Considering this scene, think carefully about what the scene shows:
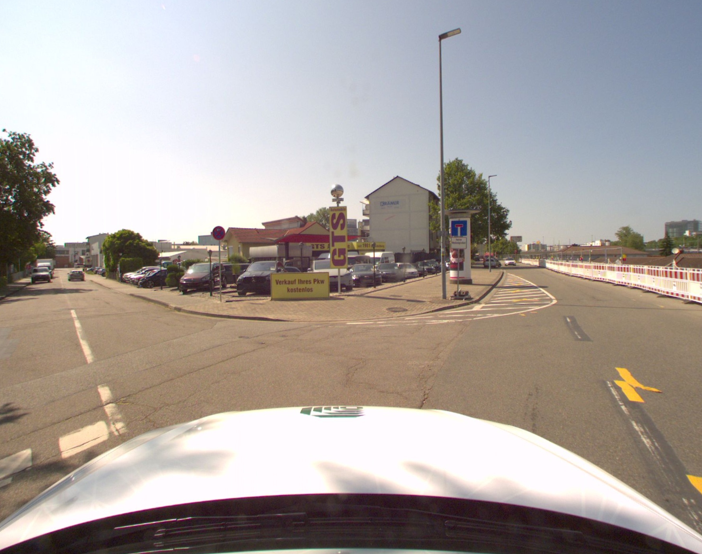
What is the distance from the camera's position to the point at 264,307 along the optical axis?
1377 centimetres

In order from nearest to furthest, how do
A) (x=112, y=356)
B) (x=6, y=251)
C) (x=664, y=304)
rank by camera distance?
(x=112, y=356)
(x=664, y=304)
(x=6, y=251)

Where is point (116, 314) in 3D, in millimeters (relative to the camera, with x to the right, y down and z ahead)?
(-8358, 1302, 13173)

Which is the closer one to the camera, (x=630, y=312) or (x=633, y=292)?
(x=630, y=312)

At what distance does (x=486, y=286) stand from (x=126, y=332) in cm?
1754

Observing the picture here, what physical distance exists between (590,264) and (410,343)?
23.6m

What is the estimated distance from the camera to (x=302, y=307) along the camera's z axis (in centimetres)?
1379

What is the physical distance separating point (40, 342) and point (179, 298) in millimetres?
10858

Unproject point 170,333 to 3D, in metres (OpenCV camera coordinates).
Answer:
(-4.28, 1.33, 8.88)

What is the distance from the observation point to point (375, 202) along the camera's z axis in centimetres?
6560

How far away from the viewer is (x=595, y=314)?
10.6m

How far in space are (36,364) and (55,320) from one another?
262 inches

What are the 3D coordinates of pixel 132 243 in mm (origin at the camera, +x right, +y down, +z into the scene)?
(-26893, -4009, 45362)

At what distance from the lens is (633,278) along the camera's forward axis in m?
19.1

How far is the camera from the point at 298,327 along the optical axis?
32.6ft

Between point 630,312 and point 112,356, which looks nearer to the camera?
point 112,356

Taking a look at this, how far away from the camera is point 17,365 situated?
6.12m

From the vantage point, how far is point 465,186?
2625 inches

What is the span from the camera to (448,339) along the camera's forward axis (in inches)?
311

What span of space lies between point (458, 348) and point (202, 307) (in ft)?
34.1

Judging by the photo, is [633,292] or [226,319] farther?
[633,292]

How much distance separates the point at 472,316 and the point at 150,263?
154 ft

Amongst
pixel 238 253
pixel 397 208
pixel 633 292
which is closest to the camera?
pixel 633 292
